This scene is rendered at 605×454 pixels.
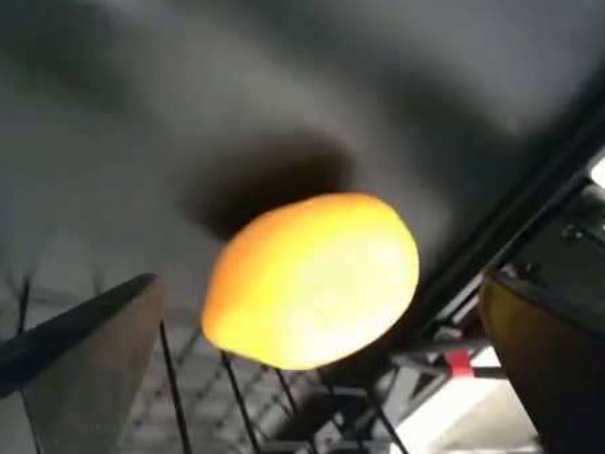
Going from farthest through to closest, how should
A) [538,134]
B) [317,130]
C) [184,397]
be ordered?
[184,397], [538,134], [317,130]

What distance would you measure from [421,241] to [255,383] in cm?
12.2

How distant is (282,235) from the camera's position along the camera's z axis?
0.133m

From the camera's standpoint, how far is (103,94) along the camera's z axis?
0.131m

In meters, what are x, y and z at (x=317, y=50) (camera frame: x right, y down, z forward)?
(0.005, -0.057, 0.141)

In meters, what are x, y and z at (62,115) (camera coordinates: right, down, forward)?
(-0.073, -0.034, 0.131)

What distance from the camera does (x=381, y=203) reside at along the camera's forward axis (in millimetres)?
143

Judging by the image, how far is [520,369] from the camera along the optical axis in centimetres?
9.3

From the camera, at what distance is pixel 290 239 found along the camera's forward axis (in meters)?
0.132

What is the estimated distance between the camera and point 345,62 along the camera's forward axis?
14.7cm

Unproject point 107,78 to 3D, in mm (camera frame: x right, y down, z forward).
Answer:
(-58, -44, 128)

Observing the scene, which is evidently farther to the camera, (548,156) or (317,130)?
(548,156)

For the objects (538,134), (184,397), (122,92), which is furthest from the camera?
(184,397)

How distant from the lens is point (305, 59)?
0.466 feet

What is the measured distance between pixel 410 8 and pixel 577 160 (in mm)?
110

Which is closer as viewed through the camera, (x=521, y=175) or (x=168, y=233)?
(x=168, y=233)

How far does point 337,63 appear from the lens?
146 mm

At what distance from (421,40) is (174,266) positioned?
126mm

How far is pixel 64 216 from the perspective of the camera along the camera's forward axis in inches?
5.97

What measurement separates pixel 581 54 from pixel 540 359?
5.54 inches

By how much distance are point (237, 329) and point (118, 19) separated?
0.097m

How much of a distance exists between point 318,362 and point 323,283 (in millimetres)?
32

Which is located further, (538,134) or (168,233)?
(538,134)
